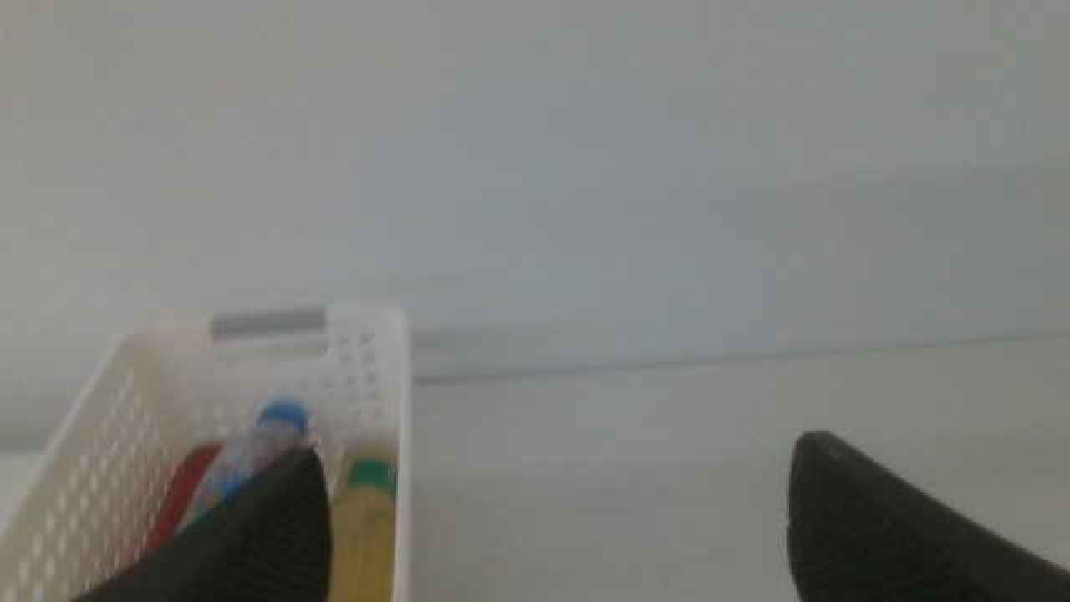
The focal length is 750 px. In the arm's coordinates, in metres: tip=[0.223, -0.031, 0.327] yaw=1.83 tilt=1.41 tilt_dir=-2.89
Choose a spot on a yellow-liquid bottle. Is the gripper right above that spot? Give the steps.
Yellow-liquid bottle: pixel (361, 504)
Spot straight below the gripper: below the picture
Gap right in the picture ~ -0.116 m
Gap up in the picture ~ 0.266 m
Picture right, in the arm's axes = (cos(yaw), sin(yaw)) = (cos(1.83), sin(1.83)) = (-0.256, 0.967)
Picture up, in the arm's axes = (-sin(yaw), cos(yaw)) = (-0.967, -0.256)
Move = gap right * picture right + gap up * picture up = -0.116 * (-0.256, 0.967) + 0.266 * (-0.967, -0.256) = (-0.228, -0.180) m
Target = tip + move = (0.223, -0.031) + (-0.228, -0.180) = (-0.005, -0.211) m
Distance to move = sqrt((-0.228)**2 + (-0.180)**2) = 0.290 m
Lined up (within 0.02 m)? 0.290 >= 0.02, so no
